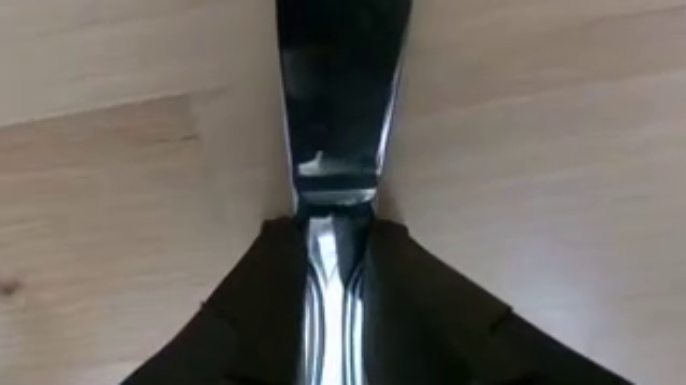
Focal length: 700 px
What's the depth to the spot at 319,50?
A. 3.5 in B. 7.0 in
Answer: A
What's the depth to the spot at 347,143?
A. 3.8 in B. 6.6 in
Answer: A
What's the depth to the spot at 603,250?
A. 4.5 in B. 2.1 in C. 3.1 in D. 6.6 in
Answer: A
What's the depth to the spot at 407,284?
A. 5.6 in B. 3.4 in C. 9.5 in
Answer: B
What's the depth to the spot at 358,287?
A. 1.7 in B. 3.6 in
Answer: B
